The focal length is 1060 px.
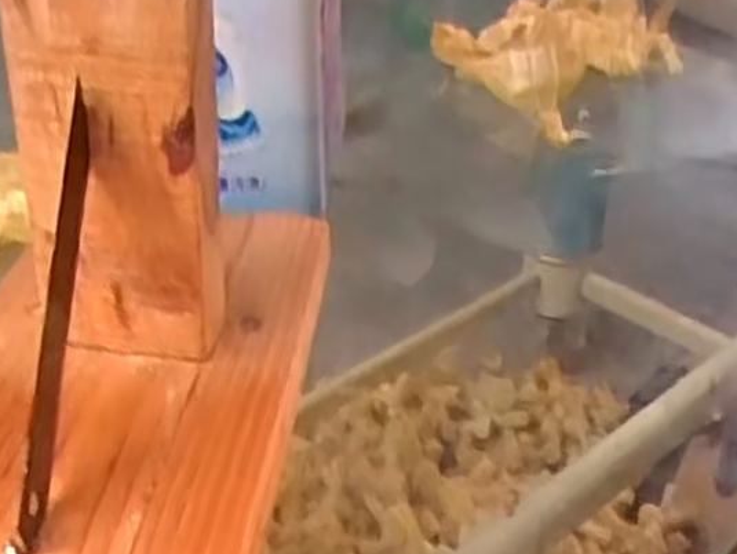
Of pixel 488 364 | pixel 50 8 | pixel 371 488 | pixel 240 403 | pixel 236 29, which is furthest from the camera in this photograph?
pixel 488 364

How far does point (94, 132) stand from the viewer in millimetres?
248

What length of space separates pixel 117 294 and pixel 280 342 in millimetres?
46

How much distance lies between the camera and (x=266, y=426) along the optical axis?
26.1cm

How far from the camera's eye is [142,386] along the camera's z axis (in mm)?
266

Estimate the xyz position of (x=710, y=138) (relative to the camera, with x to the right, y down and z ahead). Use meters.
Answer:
(0.192, -0.078, 0.594)

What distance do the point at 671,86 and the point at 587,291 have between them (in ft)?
1.54

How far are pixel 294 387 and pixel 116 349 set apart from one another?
46mm

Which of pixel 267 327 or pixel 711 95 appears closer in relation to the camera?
pixel 267 327

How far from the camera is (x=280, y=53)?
13.02 inches

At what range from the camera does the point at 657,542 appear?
76.6 cm

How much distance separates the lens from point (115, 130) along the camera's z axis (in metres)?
0.25

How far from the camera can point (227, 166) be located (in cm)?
35.0

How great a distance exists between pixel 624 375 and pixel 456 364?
23.8 cm

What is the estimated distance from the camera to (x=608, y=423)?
919mm

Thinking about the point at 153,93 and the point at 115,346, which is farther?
the point at 115,346

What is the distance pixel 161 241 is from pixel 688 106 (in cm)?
39.9

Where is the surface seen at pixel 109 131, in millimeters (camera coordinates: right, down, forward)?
(-58, -33, 247)

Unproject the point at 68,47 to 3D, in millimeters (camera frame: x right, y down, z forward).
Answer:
(-65, -50, 240)

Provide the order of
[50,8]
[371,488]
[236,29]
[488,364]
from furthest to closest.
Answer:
[488,364] > [371,488] > [236,29] > [50,8]

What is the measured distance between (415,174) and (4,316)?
66.0cm

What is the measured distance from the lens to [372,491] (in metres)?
0.79

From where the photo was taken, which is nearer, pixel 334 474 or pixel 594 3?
pixel 594 3
